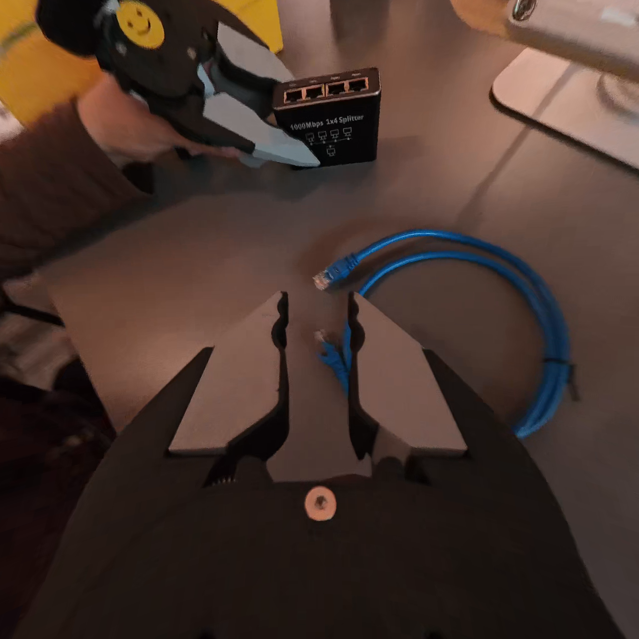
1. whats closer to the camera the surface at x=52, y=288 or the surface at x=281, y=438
the surface at x=281, y=438
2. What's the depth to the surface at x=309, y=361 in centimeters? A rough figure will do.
21 centimeters
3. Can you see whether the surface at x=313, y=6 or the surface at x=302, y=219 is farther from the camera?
the surface at x=313, y=6
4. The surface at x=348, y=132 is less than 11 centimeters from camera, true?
no
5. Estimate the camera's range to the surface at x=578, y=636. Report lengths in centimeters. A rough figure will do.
4 centimeters
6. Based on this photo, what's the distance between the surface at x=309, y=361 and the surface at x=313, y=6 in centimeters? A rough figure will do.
45 centimeters
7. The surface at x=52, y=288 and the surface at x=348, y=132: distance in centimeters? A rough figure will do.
32 centimeters
